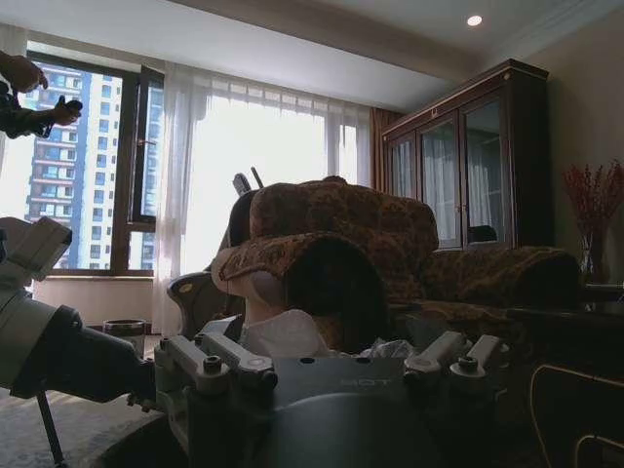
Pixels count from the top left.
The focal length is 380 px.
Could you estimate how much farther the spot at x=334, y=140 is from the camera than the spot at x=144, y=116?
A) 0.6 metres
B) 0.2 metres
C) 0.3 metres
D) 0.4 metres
A
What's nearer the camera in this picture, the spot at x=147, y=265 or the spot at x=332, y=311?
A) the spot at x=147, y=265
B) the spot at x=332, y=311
B
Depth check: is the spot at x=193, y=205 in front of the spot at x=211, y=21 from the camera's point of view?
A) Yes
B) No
B
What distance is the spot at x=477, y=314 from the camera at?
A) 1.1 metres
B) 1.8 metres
A
